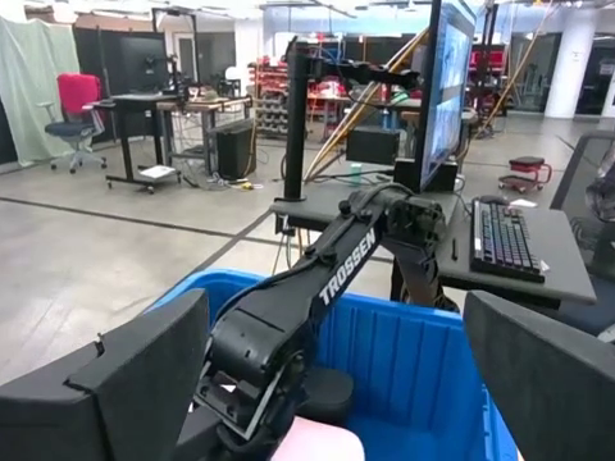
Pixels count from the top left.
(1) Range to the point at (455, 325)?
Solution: Around 21.1 inches.
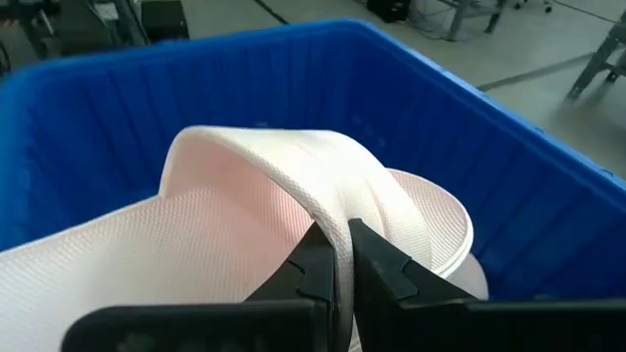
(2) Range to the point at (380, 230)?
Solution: Around 4.7 inches.
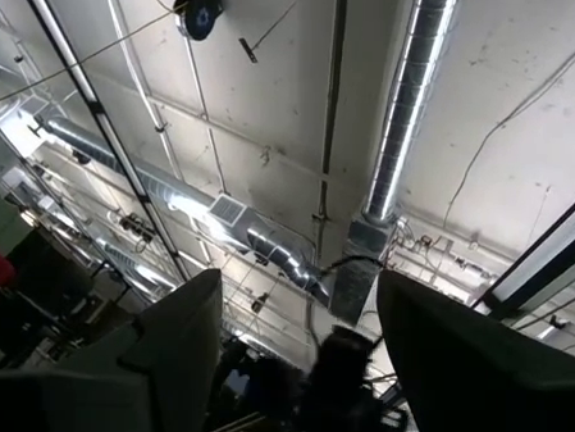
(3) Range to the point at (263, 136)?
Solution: Around 118.6 inches.
